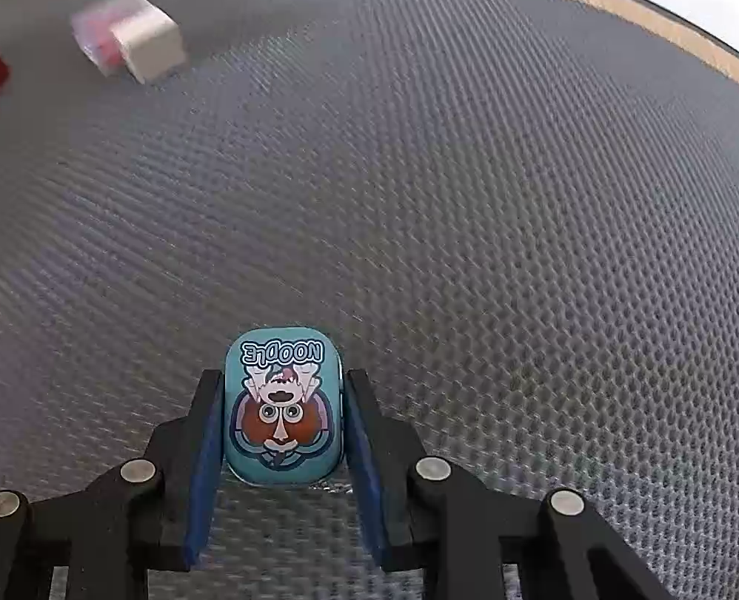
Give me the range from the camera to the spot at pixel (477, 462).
About 138 millimeters from the camera.
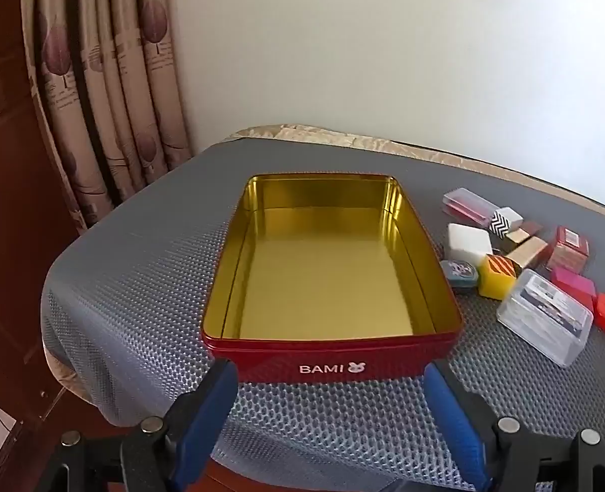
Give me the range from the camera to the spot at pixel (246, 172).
About 523 millimeters from the camera.
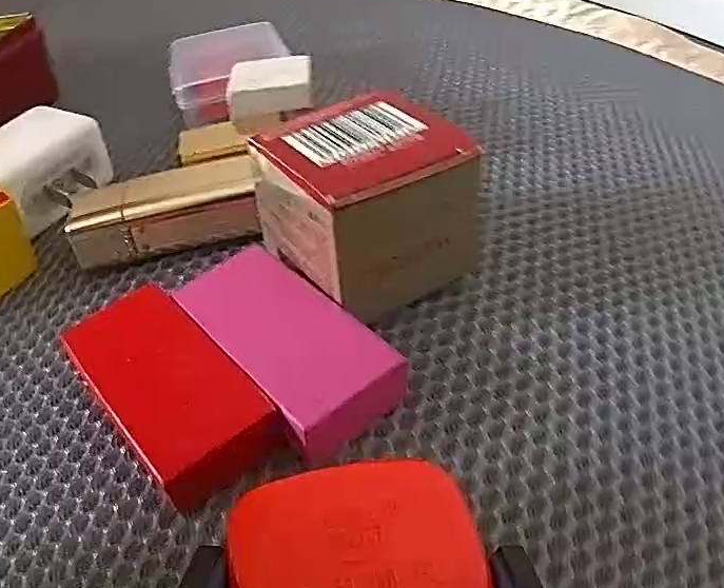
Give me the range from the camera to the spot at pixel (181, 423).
About 151 millimeters from the camera.
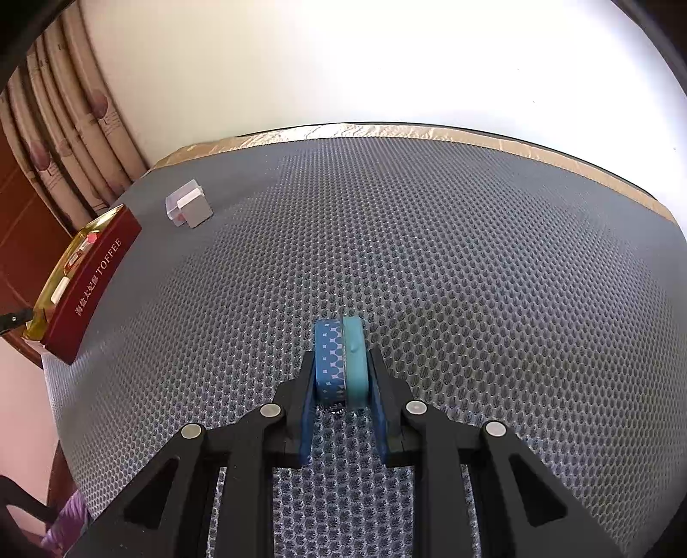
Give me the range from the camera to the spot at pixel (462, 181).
About 210 millimeters from the camera.
